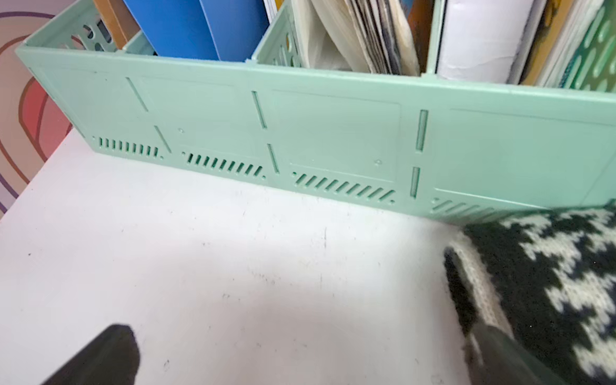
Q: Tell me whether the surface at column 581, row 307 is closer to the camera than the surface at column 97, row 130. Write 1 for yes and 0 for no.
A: 1
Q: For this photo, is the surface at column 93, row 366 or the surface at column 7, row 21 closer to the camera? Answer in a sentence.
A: Depth-wise, of the surface at column 93, row 366 and the surface at column 7, row 21, the nearer is the surface at column 93, row 366.
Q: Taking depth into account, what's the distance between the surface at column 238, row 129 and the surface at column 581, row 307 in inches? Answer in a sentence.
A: Measured point to point, the surface at column 238, row 129 and the surface at column 581, row 307 are 6.5 inches apart.
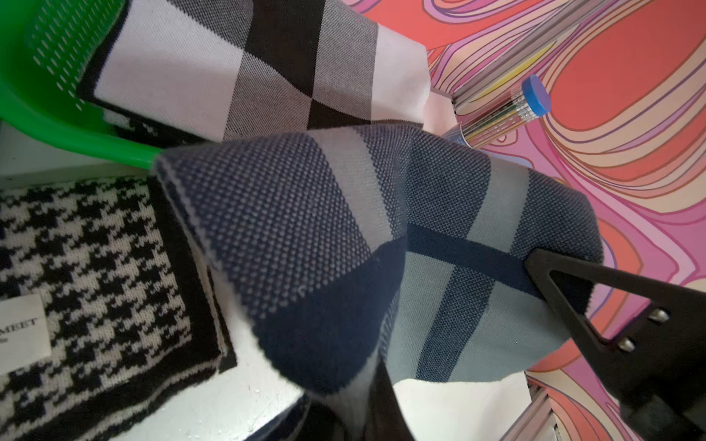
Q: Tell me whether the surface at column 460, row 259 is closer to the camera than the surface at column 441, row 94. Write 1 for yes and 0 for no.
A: 1
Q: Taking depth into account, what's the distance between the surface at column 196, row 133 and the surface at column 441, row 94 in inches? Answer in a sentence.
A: Measured point to point, the surface at column 196, row 133 and the surface at column 441, row 94 are 25.7 inches apart.
